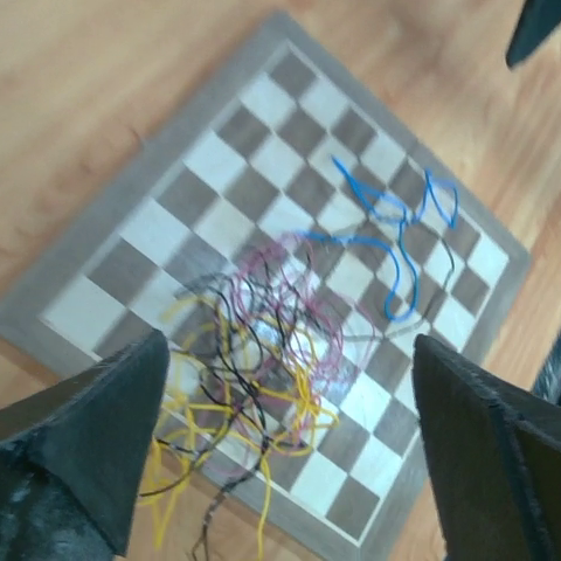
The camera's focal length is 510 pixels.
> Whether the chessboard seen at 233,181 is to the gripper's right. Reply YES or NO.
NO
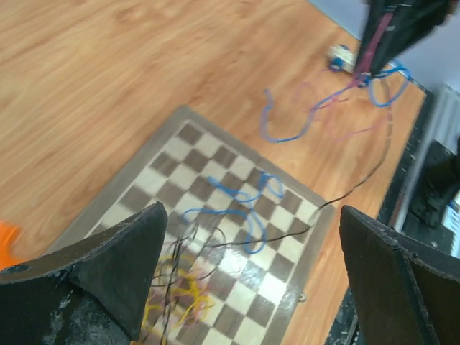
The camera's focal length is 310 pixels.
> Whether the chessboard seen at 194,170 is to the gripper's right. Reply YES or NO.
NO
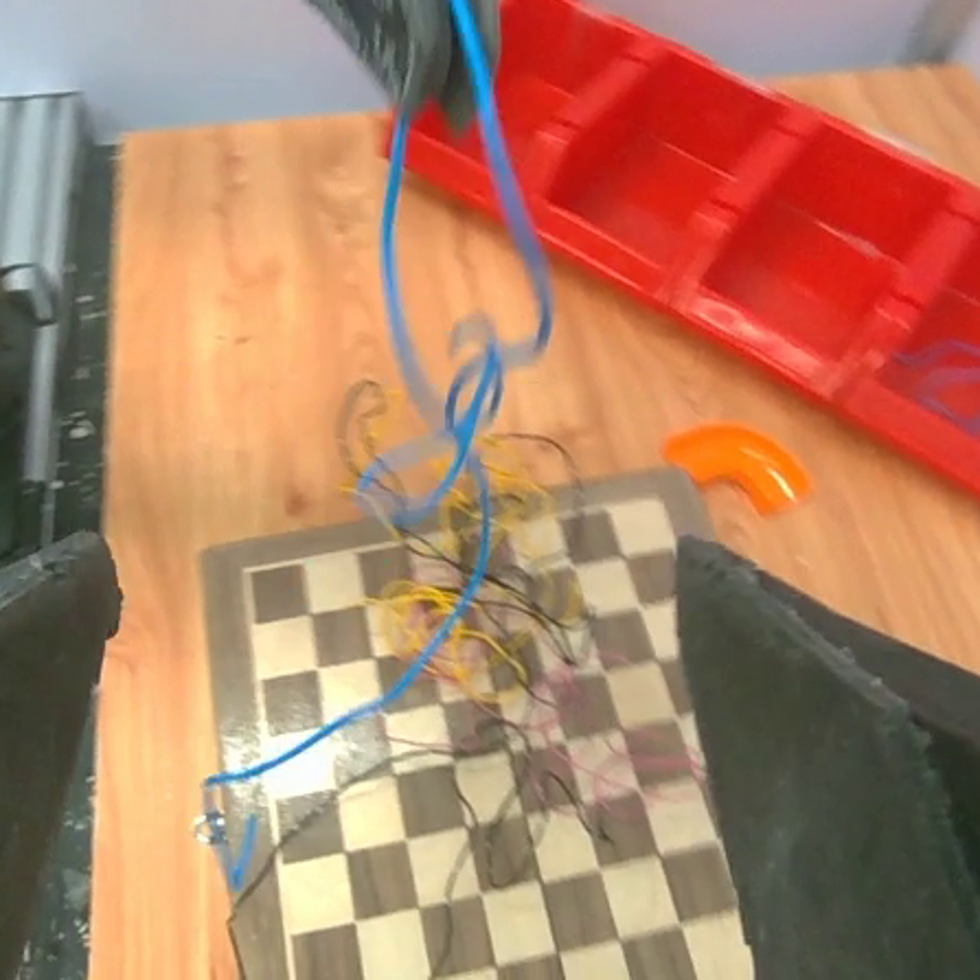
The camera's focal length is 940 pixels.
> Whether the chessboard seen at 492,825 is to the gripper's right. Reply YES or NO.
YES
